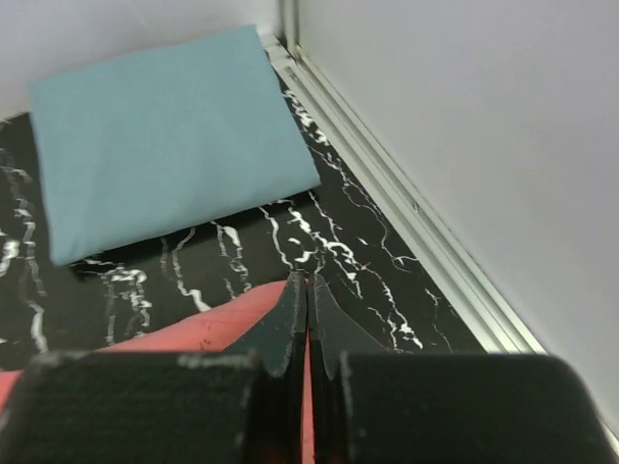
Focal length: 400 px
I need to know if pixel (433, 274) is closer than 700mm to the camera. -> Yes.
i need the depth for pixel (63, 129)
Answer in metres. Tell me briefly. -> The camera is separated from pixel (63, 129) by 0.417m.
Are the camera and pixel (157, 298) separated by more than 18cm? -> Yes.
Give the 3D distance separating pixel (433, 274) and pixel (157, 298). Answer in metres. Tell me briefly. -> A straight line from pixel (433, 274) to pixel (157, 298) would be 0.268m long.
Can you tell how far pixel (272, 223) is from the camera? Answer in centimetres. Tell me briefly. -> Looking through the camera, pixel (272, 223) is about 41.9cm away.
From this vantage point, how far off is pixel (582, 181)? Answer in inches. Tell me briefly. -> Pixel (582, 181) has a depth from the camera of 10.8in.
